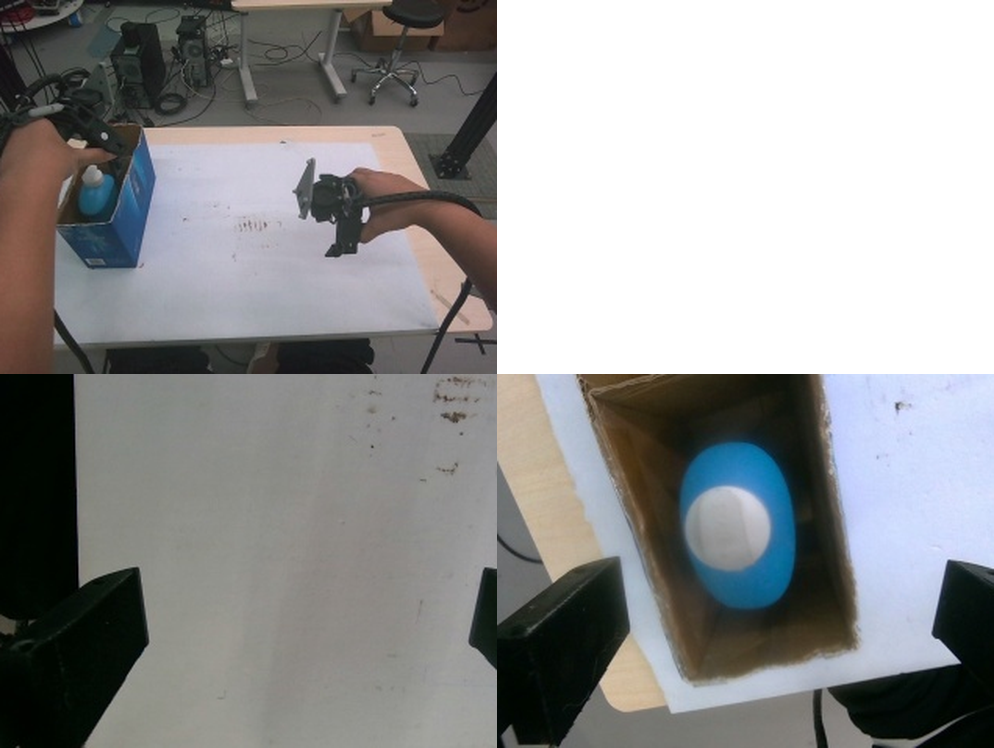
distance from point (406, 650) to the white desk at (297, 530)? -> My estimate is 0.120 m.
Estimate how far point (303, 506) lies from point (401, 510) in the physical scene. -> 0.067 m
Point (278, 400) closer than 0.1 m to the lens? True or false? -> false
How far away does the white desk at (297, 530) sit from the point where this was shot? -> That's 0.226 m.
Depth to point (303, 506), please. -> The depth is 0.223 m.
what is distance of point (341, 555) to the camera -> I'd say 0.228 m.
